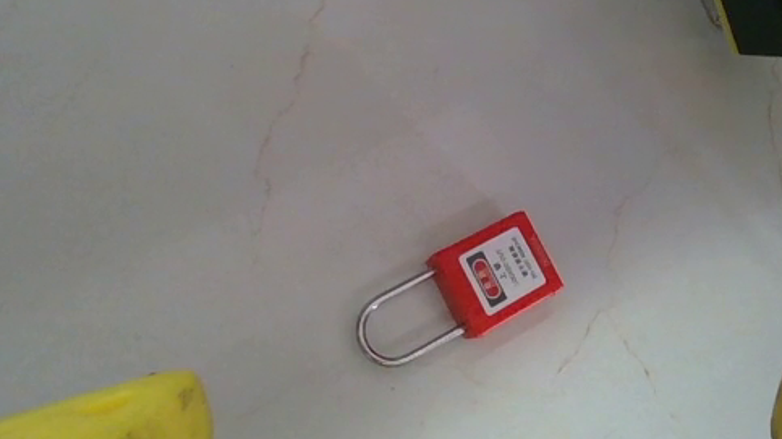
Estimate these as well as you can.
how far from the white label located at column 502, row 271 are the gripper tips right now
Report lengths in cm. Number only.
17

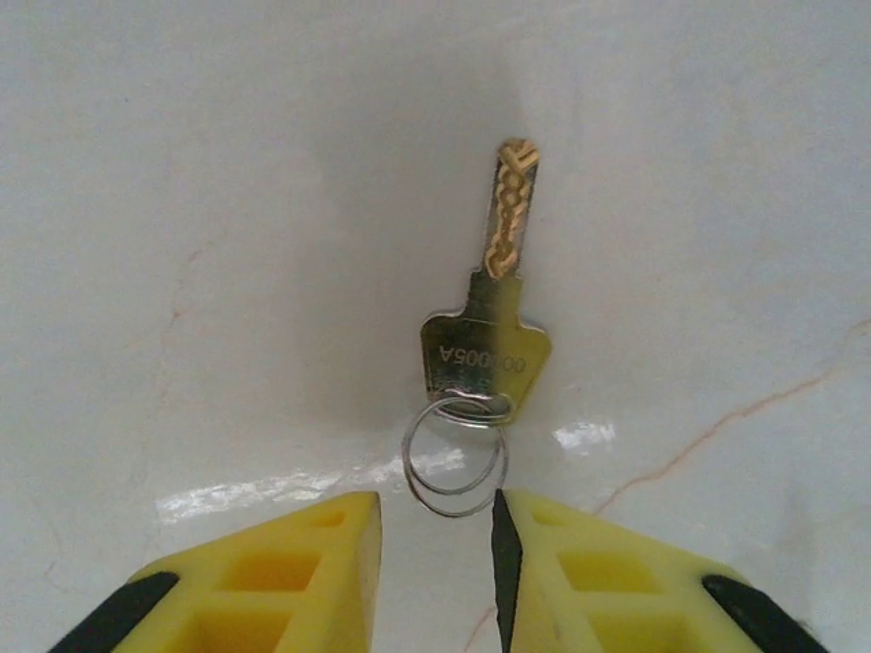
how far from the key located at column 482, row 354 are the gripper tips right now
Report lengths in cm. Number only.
3

